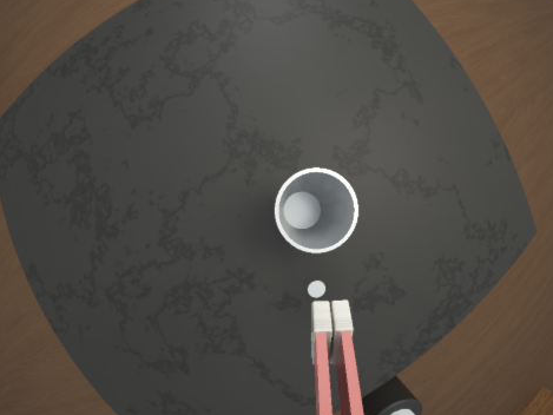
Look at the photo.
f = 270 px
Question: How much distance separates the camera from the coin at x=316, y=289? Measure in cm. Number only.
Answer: 30.6

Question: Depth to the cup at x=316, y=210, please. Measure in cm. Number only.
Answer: 30.5

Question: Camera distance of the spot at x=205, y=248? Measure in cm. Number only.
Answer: 30.3

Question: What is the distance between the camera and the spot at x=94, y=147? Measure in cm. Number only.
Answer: 29.7

